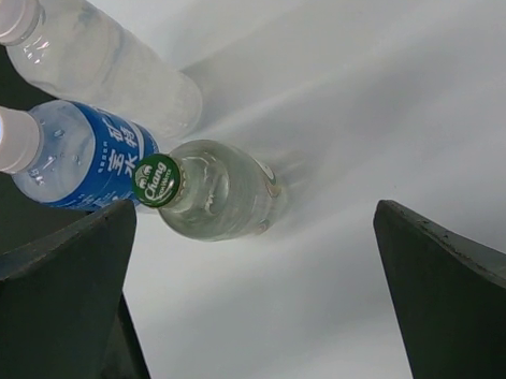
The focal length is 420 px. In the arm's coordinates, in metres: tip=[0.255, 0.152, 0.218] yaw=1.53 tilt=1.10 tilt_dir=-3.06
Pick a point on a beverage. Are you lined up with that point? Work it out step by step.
Beverage: pixel (215, 194)
Spot straight below the gripper: (318, 226)
Error right in the picture ≈ -0.043 m
Error up in the picture ≈ 0.013 m
Picture right, in the arm's axes = (cos(yaw), sin(yaw)) = (cos(1.53), sin(1.53)) = (0.041, 0.999)
Picture up, in the arm's axes = (-sin(yaw), cos(yaw)) = (-0.999, 0.041)
Move = error right × picture right + error up × picture up = -0.043 × (0.041, 0.999) + 0.013 × (-0.999, 0.041) = (-0.015, -0.042) m
New position = tip + move = (0.255, 0.152) + (-0.015, -0.042) = (0.240, 0.110) m
Length of the move = √((-0.015)² + (-0.042)²) = 0.045 m
Lined up (within 0.02 m)? 0.045 ≥ 0.02, so no
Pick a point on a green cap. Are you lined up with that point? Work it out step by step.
Green cap: pixel (158, 173)
Spot straight below the gripper: (318, 226)
Error right in the picture ≈ -0.058 m
Error up in the picture ≈ 0.021 m
Picture right, in the arm's axes = (cos(yaw), sin(yaw)) = (cos(1.53), sin(1.53)) = (0.041, 0.999)
Picture up, in the arm's axes = (-sin(yaw), cos(yaw)) = (-0.999, 0.041)
Move = error right × picture right + error up × picture up = -0.058 × (0.041, 0.999) + 0.021 × (-0.999, 0.041) = (-0.023, -0.057) m
New position = tip + move = (0.255, 0.152) + (-0.023, -0.057) = (0.232, 0.095) m
Length of the move = √((-0.023)² + (-0.057)²) = 0.061 m
Lined up (within 0.02 m)? 0.061 ≥ 0.02, so no
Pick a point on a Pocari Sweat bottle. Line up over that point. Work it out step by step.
Pocari Sweat bottle: pixel (67, 47)
Spot straight below the gripper: (318, 226)
Error right in the picture ≈ -0.121 m
Error up in the picture ≈ 0.097 m
Picture right, in the arm's axes = (cos(yaw), sin(yaw)) = (cos(1.53), sin(1.53)) = (0.041, 0.999)
Picture up, in the arm's axes = (-sin(yaw), cos(yaw)) = (-0.999, 0.041)
Move = error right × picture right + error up × picture up = -0.121 × (0.041, 0.999) + 0.097 × (-0.999, 0.041) = (-0.102, -0.117) m
New position = tip + move = (0.255, 0.152) + (-0.102, -0.117) = (0.153, 0.035) m
Length of the move = √((-0.102)² + (-0.117)²) = 0.155 m
Lined up to begin with (within 0.02 m)? 0.155 ≥ 0.02, so no
